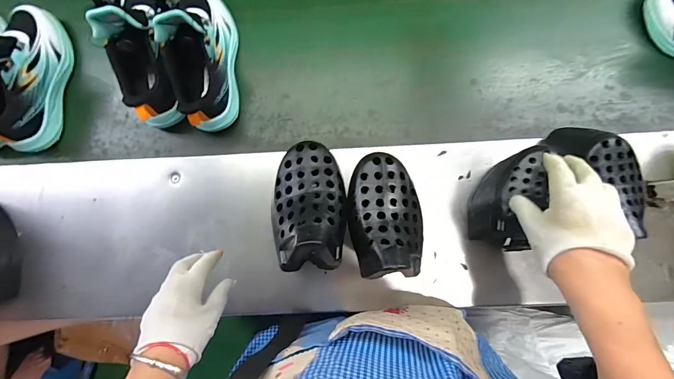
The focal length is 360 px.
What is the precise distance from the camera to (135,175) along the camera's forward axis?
539mm

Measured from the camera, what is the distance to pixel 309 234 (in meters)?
0.315

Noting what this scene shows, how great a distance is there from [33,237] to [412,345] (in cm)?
57.8

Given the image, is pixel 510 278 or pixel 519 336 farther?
pixel 519 336

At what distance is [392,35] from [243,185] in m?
0.333

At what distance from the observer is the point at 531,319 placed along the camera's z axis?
0.582 metres

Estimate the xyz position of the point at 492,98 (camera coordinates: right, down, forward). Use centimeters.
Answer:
(23.8, -13.9, 54.4)

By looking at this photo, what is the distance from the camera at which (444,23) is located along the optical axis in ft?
1.856

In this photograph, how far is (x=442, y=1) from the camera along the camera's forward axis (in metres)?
0.568

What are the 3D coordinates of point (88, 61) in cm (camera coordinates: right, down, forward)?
(-41.4, -21.3, 59.3)

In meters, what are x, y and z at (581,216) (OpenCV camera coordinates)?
(0.221, 0.025, 0.321)

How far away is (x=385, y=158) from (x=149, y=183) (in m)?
0.375

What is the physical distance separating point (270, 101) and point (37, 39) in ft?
1.189

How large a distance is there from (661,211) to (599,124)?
147 mm

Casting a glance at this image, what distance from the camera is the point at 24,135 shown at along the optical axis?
529 millimetres

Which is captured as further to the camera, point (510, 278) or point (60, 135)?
point (60, 135)

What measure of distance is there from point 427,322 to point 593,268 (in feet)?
0.604

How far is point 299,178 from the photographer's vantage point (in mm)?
360

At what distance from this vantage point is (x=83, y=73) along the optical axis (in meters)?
0.590

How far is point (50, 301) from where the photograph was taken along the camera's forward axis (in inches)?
21.23
